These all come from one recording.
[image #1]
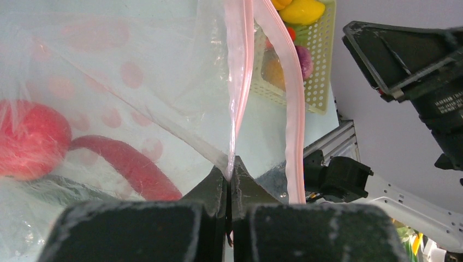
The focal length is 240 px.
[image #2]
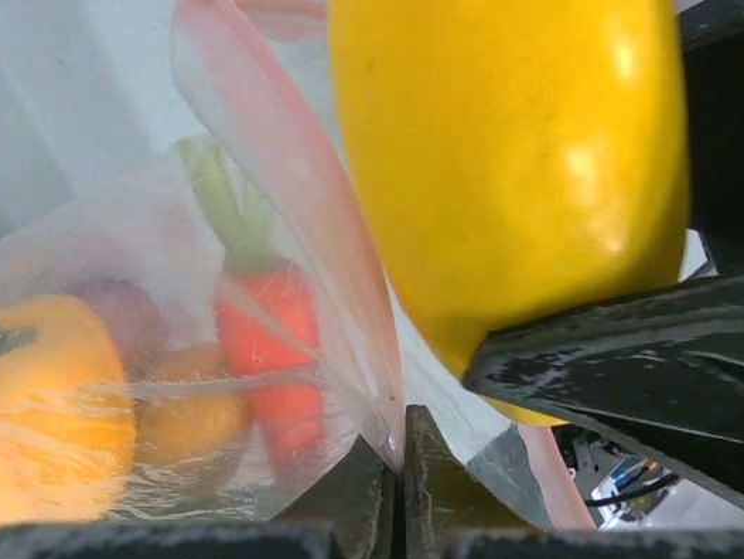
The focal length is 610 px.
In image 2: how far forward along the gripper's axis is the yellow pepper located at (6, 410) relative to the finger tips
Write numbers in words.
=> Seven centimetres.
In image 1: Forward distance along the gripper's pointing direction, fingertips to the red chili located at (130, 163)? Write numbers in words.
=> Ten centimetres.
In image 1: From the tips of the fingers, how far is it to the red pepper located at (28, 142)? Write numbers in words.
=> Twenty-five centimetres.
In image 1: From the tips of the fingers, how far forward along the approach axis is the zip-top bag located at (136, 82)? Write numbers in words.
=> Nineteen centimetres.
